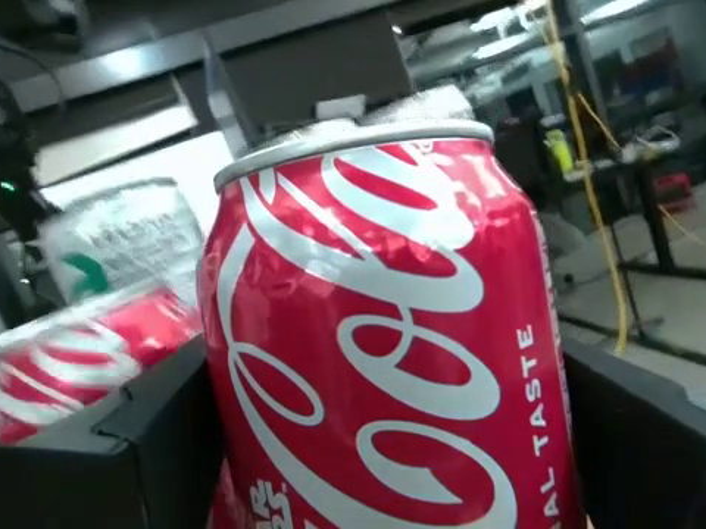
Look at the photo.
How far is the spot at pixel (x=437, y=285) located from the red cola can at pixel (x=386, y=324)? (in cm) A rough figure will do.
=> 1 cm
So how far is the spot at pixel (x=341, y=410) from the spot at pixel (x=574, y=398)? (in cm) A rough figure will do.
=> 4 cm
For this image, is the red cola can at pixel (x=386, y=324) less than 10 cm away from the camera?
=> yes
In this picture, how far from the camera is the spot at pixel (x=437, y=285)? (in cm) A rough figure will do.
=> 7 cm
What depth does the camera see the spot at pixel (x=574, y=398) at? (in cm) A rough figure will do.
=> 8 cm
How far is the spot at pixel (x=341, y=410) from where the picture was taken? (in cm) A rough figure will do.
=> 7 cm
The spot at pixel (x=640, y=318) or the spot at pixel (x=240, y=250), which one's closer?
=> the spot at pixel (x=240, y=250)
